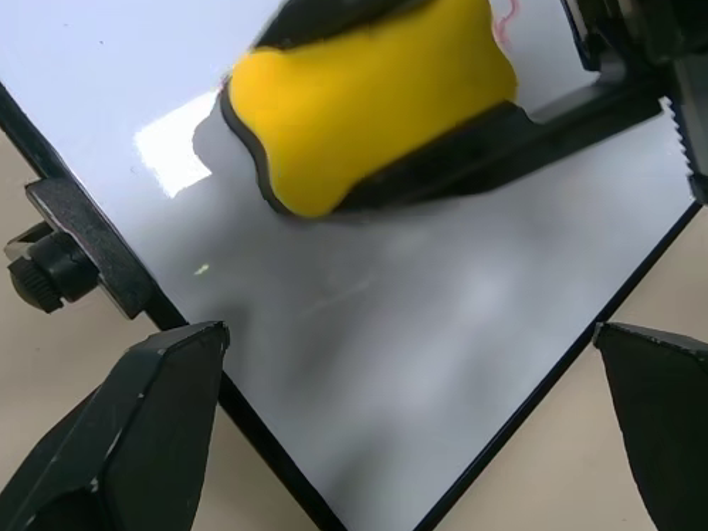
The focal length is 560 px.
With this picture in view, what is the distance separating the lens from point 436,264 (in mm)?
146

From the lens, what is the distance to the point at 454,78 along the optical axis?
124 mm

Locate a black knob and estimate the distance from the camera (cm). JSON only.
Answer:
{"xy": [43, 266], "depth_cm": 9.8}

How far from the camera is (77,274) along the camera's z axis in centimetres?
10.0

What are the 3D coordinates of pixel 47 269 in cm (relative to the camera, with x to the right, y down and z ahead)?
(-5.3, 0.1, 9.8)

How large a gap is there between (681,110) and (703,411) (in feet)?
0.218

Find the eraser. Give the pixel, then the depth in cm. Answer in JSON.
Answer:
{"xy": [366, 97], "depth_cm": 11.9}

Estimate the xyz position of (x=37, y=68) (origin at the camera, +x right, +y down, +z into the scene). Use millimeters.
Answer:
(-62, -38, 112)

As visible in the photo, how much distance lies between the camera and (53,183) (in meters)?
0.108

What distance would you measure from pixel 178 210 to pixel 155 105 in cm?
2.3

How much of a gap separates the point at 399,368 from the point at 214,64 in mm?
84

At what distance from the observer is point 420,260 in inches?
5.70

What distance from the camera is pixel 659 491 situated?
82 mm

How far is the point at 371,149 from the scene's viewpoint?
121mm

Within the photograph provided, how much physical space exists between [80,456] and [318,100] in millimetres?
82

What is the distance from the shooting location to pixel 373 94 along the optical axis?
120 millimetres
